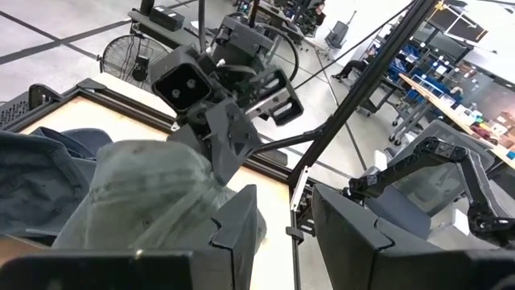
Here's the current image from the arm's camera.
**Question:** What is the projected distance from the fingertips to the grey-green hat at (145, 201) along the approach direction? No need to be exact. Reply in plain English.
**Answer:** Estimated 5 centimetres.

**Question:** How far left or right should I steer the arm to line up with the grey-green hat at (145, 201)? No need to be exact. Reply in plain English.
**Answer:** About 9 centimetres left.

**Question:** In the end effector's frame, what's the up/down move from the current aim to the grey-green hat at (145, 201)? No need to be exact. Reply in plain English.
**Answer:** That's 4 centimetres down, gripper frame.

